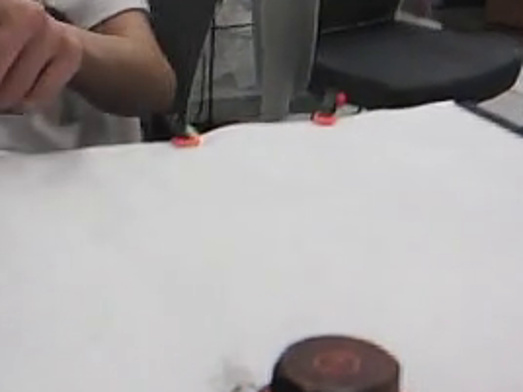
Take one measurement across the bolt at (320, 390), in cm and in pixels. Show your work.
Actual span ≈ 1.5 cm
Edge pixels: (270, 390), (399, 390)
Apparent span = 399 - 270 = 129 px
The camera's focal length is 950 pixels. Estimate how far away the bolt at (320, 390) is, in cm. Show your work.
Distance = focal length · actual span / apparent span = 950 · 1.5 / 129 = 11.0 cm
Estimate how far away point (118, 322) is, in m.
0.494
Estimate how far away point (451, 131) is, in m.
0.787
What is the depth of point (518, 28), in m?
3.210
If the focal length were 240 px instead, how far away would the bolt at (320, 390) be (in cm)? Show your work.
Distance = focal length · actual span / apparent span = 240 · 1.5 / 129 = 2.8 cm
